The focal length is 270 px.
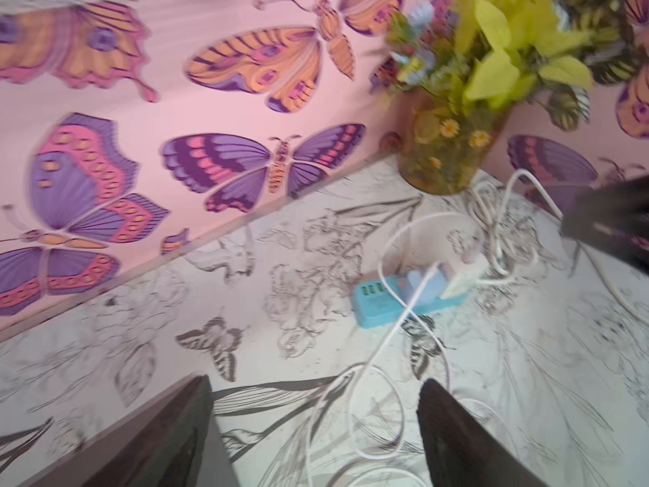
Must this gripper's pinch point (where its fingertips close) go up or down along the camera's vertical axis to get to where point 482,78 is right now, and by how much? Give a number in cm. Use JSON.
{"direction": "up", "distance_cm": 22.3}

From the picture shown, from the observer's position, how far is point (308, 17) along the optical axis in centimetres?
36.0

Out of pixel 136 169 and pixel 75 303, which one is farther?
pixel 75 303

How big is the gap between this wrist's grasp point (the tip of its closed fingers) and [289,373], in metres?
0.262

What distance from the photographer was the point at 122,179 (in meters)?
0.345

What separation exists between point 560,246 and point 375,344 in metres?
0.363

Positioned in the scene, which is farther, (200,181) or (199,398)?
(200,181)

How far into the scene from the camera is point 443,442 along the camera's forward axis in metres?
0.081

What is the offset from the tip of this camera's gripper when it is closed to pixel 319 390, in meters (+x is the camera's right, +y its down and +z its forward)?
(-0.003, 0.113, 0.230)

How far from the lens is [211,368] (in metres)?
0.334

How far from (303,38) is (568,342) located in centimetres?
52.4

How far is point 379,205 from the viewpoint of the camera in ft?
1.673

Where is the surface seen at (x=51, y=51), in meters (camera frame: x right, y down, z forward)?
(-0.254, -0.168, 0.242)

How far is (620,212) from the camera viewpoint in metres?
0.158

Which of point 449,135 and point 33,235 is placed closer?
point 33,235

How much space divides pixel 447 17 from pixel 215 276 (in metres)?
0.512

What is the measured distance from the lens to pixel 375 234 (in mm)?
469

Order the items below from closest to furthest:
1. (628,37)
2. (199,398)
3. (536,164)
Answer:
(199,398)
(628,37)
(536,164)

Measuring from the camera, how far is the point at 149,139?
13.21 inches

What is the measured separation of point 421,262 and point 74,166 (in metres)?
0.476

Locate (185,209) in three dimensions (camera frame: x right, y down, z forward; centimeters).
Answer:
(-22.0, -5.1, 42.6)

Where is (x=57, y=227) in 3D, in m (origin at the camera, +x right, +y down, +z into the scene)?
(-0.336, -0.019, 0.333)

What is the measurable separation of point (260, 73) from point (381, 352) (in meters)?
0.384

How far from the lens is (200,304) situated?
0.382 m

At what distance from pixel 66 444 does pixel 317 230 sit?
389mm

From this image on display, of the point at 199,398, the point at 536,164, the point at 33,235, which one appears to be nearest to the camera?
the point at 199,398

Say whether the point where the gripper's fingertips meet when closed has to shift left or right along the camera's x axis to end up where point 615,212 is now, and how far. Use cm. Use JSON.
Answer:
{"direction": "right", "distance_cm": 16.8}
